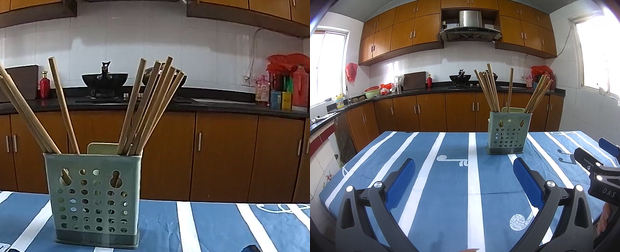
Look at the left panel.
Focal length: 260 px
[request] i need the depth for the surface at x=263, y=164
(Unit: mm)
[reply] 1589 mm
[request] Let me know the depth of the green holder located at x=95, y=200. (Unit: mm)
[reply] 333 mm
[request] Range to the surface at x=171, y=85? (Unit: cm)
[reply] 29.7 cm
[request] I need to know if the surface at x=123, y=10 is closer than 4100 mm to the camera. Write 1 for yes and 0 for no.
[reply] 1
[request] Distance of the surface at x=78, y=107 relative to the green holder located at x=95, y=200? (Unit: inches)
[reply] 47.4 in
